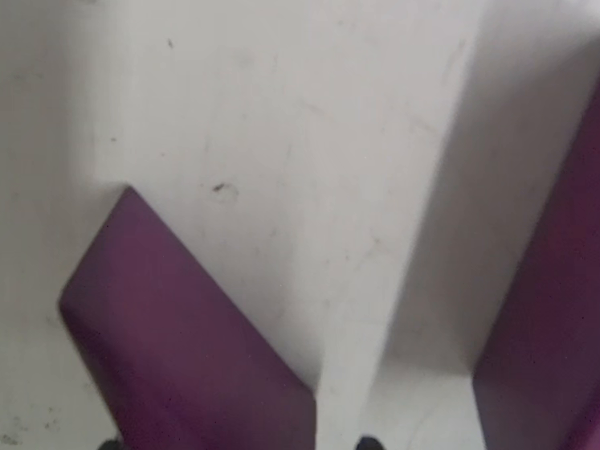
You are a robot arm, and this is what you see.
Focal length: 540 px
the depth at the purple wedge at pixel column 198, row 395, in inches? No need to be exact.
3 in

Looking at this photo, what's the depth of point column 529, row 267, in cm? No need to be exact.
9 cm

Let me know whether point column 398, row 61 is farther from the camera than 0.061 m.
yes

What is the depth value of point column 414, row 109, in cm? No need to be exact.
8 cm

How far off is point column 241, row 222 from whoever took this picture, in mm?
95 mm

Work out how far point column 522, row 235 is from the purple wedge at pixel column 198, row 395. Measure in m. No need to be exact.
0.06 m

